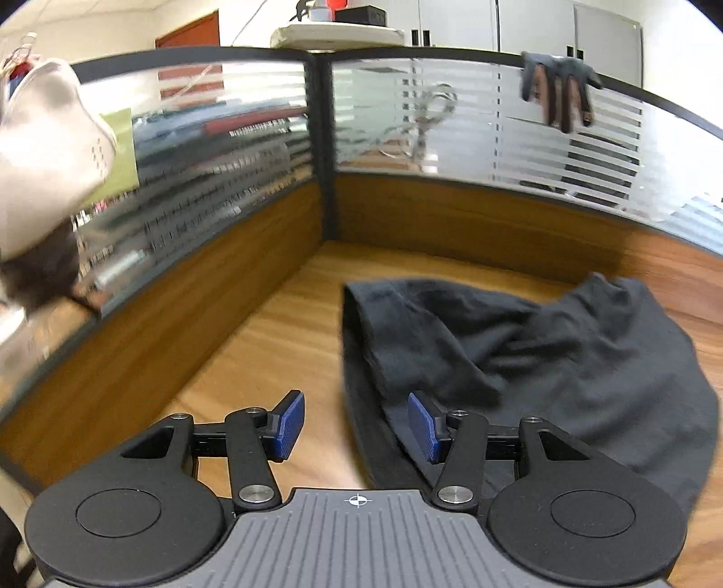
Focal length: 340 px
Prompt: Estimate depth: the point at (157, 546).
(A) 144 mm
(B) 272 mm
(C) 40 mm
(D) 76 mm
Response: (C) 40 mm

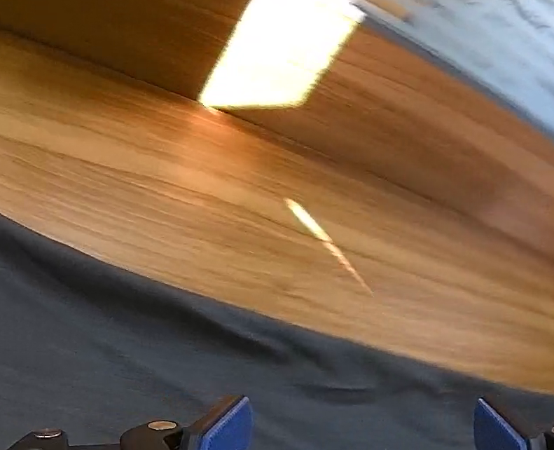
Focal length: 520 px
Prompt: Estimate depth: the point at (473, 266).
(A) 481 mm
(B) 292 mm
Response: (A) 481 mm

